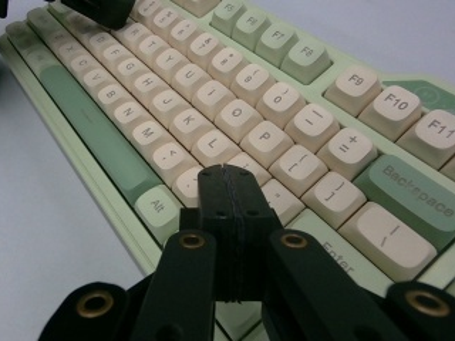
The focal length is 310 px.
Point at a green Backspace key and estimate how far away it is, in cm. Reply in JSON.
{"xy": [417, 195], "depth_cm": 11.0}
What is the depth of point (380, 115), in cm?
12.7
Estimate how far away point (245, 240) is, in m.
0.074
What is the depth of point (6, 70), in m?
0.249
